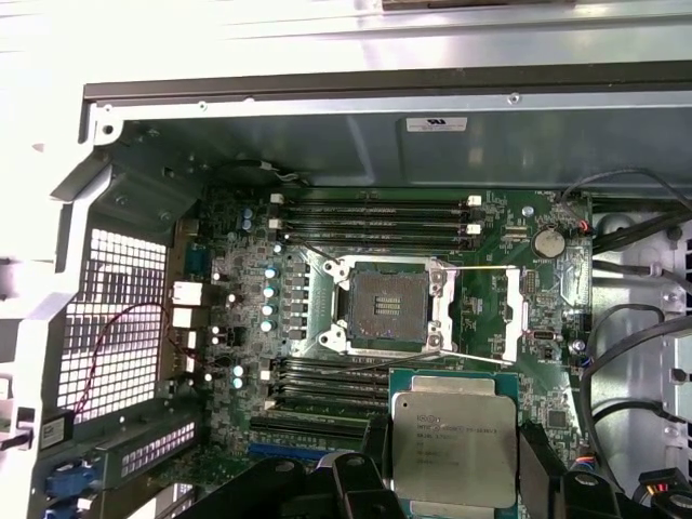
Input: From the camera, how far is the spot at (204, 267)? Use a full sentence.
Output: The image puts the spot at (204, 267) at a depth of 33.7 cm.
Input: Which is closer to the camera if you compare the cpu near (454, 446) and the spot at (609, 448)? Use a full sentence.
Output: In the comparison between the cpu near (454, 446) and the spot at (609, 448), the closer to the camera is the cpu near (454, 446).
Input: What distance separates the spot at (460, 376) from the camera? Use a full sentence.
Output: Seen from the camera, the spot at (460, 376) lies at a depth of 15.6 cm.
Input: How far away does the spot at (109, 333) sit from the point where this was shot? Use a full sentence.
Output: Looking through the camera, the spot at (109, 333) is about 25.2 cm away.
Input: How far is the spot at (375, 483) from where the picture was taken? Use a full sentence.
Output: The camera's distance to the spot at (375, 483) comes out to 9.7 cm.
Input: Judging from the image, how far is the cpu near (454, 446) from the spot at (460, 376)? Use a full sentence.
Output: The distance from the cpu near (454, 446) to the spot at (460, 376) is 2.5 cm.
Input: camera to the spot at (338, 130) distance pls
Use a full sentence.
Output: The spot at (338, 130) appears at a camera distance of 21.1 cm.
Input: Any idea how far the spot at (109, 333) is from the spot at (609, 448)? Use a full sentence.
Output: From the spot at (109, 333) to the spot at (609, 448) it is 33.2 cm.
